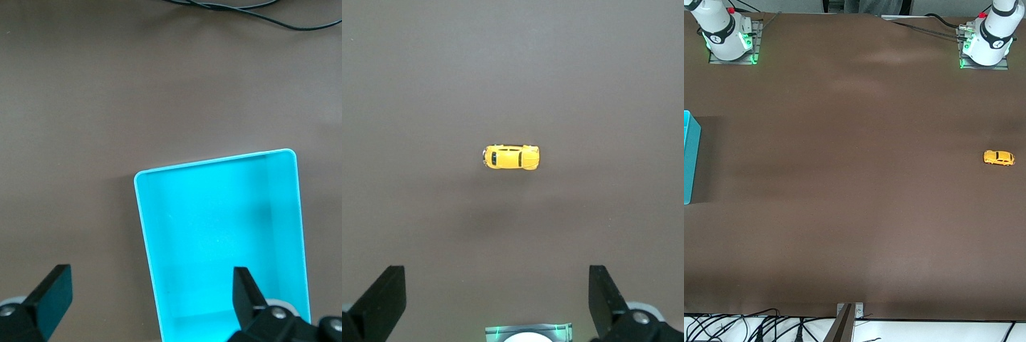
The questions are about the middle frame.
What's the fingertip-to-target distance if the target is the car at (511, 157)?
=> 17.0 inches.
